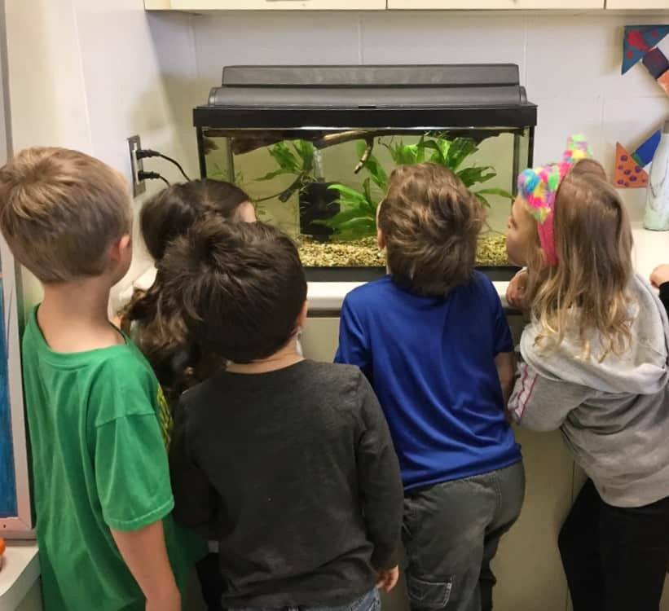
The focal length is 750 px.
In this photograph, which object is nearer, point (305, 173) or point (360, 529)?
point (360, 529)

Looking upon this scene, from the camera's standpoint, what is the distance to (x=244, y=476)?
1010mm

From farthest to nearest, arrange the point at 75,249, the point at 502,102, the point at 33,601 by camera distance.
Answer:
the point at 502,102
the point at 33,601
the point at 75,249

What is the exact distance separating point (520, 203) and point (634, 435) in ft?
1.43

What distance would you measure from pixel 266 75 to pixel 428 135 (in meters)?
0.38

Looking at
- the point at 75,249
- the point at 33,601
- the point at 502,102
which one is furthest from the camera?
the point at 502,102

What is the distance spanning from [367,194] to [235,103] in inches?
12.7

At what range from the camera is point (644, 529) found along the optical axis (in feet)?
4.34

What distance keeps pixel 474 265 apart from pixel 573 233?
25 centimetres

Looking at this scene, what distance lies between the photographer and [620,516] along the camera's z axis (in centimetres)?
133

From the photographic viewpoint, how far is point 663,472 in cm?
128

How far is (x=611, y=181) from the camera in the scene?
2.00 m

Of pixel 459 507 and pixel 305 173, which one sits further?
pixel 305 173

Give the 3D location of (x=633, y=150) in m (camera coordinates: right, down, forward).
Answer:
(0.79, -0.41, 1.97)

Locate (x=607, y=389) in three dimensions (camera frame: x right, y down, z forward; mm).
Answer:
(440, 136, 1206)

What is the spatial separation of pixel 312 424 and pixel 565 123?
4.34 feet

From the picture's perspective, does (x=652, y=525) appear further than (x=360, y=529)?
Yes

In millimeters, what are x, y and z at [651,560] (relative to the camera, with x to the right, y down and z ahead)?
(574, 461, 1356)

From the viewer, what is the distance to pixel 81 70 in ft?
4.23

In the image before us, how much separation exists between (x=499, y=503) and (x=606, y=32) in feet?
4.18

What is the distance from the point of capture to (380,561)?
3.67ft

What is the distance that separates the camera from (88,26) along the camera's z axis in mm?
1319

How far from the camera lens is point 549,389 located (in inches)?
48.5
